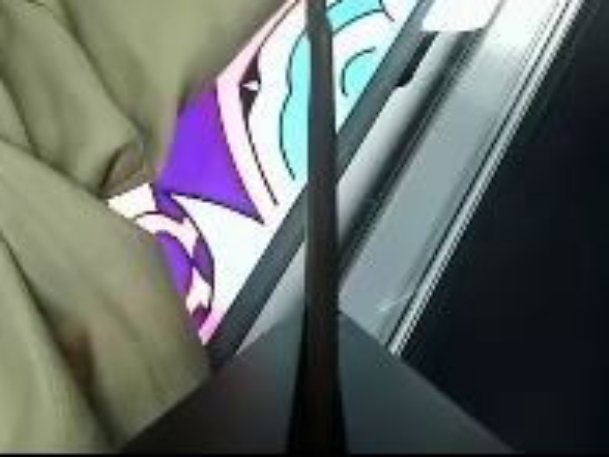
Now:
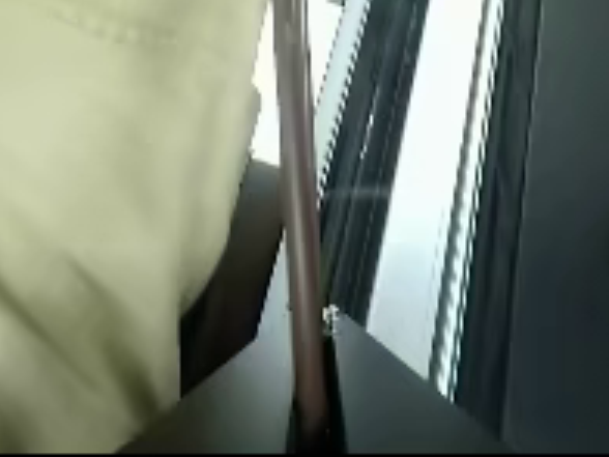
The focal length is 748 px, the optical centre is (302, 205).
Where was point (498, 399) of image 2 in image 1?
[518, 174]
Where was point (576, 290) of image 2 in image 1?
out of view
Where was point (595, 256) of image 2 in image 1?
out of view
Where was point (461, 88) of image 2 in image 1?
out of view
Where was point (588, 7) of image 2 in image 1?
out of view
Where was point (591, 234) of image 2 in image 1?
out of view
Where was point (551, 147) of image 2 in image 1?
out of view
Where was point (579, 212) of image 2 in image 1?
out of view
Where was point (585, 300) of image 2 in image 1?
out of view
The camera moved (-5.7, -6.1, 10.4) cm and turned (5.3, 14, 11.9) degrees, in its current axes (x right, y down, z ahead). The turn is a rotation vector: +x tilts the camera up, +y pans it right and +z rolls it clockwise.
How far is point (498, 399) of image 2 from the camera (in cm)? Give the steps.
Same point in image 1: (518, 174)
Lens distortion: small
Corrected for the turn = (518, 174) rotated by (-5.3, -14, -11.9) degrees = (327, 219)
Disparity in y = 219 - 399 = -180 px
Pixels from centre = 219 - 205 = 14 px
Depth = (focal length * move down - pixels from centre * move ahead) / disparity = (748 * (-6.1) - 14 * 10.4) / (-180) = (-4562.8 - 145.6) / (-180) = -4708.4 / (-180) = 26.2 cm
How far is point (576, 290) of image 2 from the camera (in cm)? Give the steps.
Same point in image 1: out of view, so can't triangulate
Depth by eye ~ 29.0 cm
